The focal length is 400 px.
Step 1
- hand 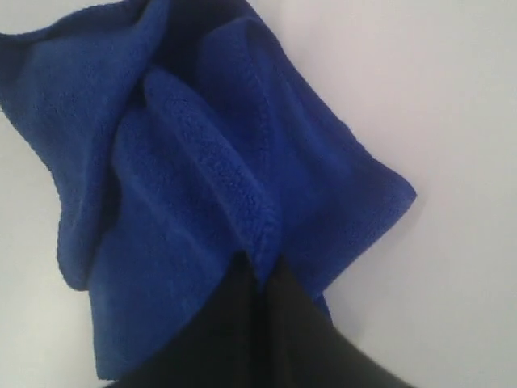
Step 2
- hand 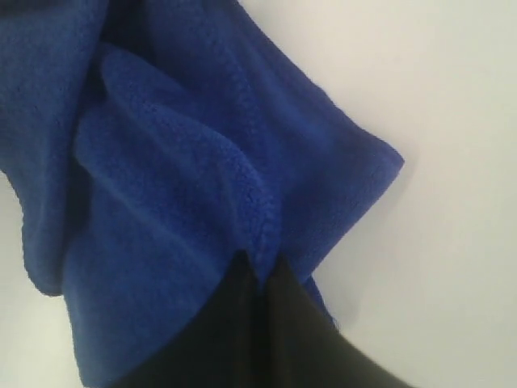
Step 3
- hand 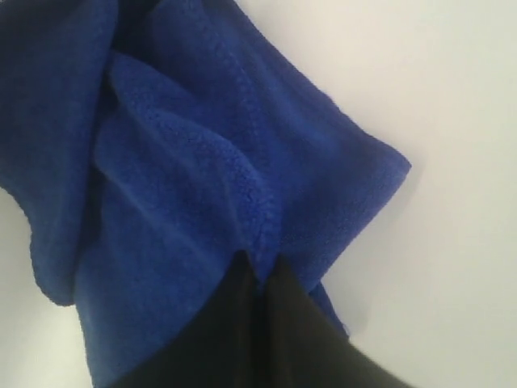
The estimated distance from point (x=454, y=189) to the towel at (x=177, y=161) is 13 cm.
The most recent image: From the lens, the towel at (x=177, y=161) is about 17 cm away.
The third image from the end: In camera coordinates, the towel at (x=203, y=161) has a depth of 17 cm.
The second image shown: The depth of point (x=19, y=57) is 19 cm.
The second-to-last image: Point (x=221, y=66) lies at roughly 19 cm from the camera.
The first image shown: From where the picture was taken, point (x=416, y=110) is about 22 cm away.
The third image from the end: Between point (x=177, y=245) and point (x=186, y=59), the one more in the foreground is point (x=177, y=245).
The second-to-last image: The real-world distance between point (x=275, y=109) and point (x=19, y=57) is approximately 13 cm.
